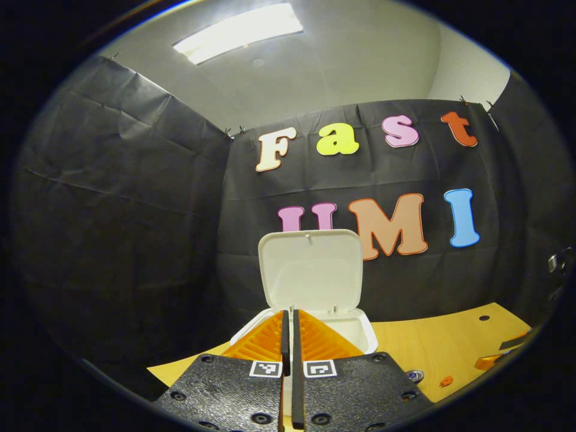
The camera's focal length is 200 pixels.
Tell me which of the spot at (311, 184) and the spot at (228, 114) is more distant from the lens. The spot at (228, 114).
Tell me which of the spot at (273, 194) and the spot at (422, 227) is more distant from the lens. The spot at (273, 194).
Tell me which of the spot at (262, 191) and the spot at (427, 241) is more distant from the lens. The spot at (262, 191).
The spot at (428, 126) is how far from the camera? 666 millimetres.
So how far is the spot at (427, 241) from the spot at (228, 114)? 2532 millimetres.
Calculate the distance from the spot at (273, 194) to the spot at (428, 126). 943 millimetres.
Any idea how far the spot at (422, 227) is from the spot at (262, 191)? 835 millimetres.
